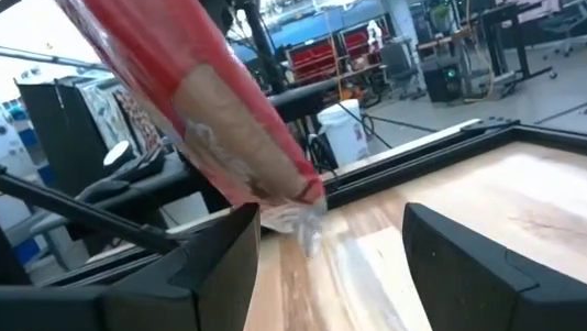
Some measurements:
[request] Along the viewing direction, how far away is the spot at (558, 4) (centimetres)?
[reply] 416.0cm or so.
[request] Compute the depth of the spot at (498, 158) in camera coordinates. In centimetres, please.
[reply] The camera is 44.9cm from the spot at (498, 158).
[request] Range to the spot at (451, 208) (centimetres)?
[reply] Its depth is about 37.6cm.
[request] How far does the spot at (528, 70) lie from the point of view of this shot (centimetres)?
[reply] 404.3cm from the camera.
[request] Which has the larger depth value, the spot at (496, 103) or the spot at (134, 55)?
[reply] The farther one is the spot at (496, 103).
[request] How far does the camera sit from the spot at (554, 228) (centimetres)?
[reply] Approximately 28.6cm.
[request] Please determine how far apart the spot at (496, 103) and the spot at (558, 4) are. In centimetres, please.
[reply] Roughly 171.3cm.
